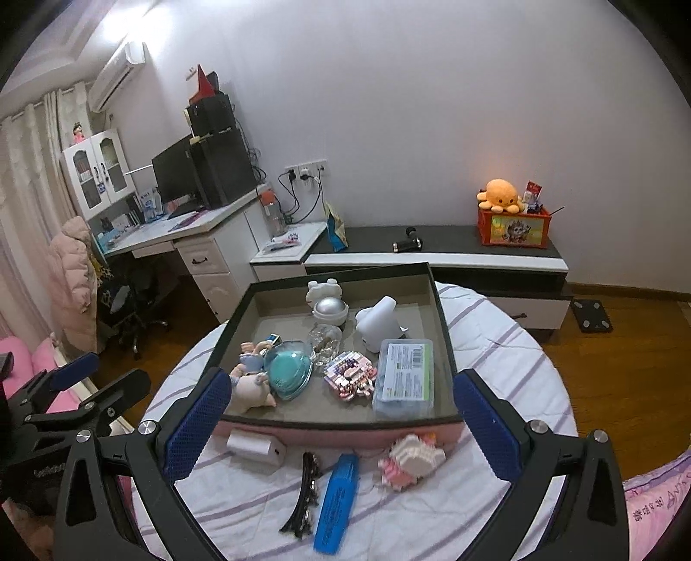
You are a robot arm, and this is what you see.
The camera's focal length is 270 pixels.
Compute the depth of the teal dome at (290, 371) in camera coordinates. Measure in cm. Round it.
The z-distance from the camera to the teal dome at (290, 371) is 29 centimetres.
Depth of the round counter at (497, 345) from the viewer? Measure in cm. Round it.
Seen from the camera, the round counter at (497, 345) lies at a depth of 28 centimetres.
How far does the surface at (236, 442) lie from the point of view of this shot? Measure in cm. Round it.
In this image, the depth of the surface at (236, 442) is roughly 22 centimetres.
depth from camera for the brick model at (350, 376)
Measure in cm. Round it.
In camera coordinates, the brick model at (350, 376) has a depth of 27 centimetres.
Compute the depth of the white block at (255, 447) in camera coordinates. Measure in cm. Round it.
The estimated depth of the white block at (255, 447) from the camera is 22 centimetres.
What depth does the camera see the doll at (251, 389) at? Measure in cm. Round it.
The depth at the doll at (251, 389) is 27 centimetres.
